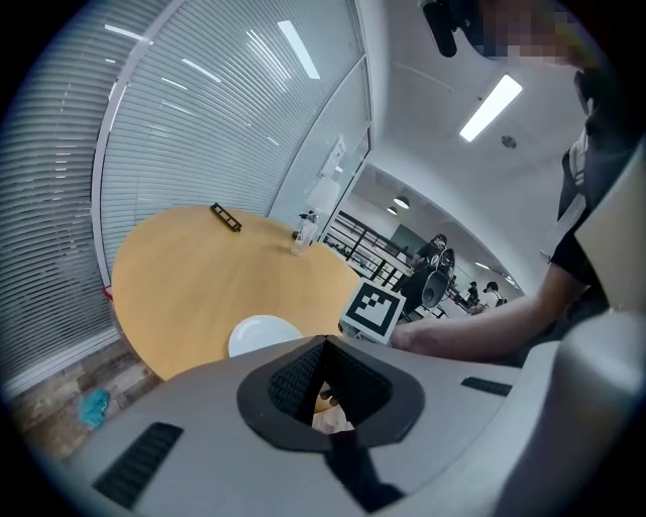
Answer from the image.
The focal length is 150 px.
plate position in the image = (x=265, y=334)
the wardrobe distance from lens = can't see any wardrobe
